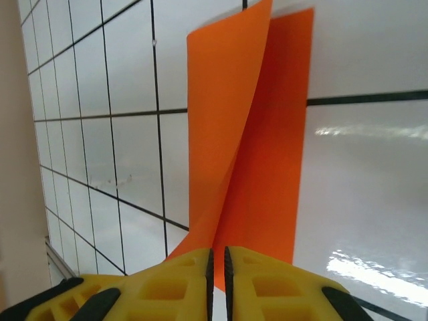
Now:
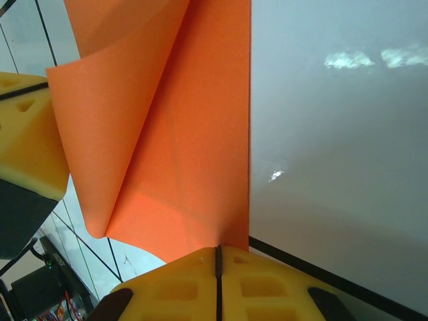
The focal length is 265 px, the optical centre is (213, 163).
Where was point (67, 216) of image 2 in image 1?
[121, 258]
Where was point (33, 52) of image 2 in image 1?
[140, 145]
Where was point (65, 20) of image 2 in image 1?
[180, 139]
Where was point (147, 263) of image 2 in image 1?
hidden
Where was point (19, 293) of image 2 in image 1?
out of view
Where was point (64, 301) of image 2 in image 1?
out of view
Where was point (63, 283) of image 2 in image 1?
out of view
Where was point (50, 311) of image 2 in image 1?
out of view
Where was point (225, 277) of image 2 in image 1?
on the gripper
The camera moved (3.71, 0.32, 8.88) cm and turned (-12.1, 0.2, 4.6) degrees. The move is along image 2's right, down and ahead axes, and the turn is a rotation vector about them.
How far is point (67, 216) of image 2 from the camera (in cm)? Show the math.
In image 1: (121, 258)
Lens distortion: small
Without the rotation = (121, 258) rotated by (12.1, -0.2, -4.6) degrees = (130, 205)
Disparity in x = 130 - 67 = 63 px
Pixels from centre = 130 - 213 = -83 px
Depth = (focal length * move right - pixels from centre * move ahead) / disparity = (265 * 3.71 - (-83) * 8.88) / 63 = (983.15 - (-737.04)) / 63 = 1720.19 / 63 = 27.3 cm
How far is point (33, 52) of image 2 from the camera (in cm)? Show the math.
In image 1: (140, 145)
Lens distortion: small
Without the rotation = (140, 145) rotated by (12.1, -0.2, -4.6) degrees = (133, 93)
Disparity in x = 133 - 33 = 100 px
Pixels from centre = 133 - 213 = -80 px
Depth = (focal length * move right - pixels from centre * move ahead) / disparity = (265 * 3.71 - (-80) * 8.88) / 100 = (983.15 - (-710.4)) / 100 = 1693.55 / 100 = 16.9 cm
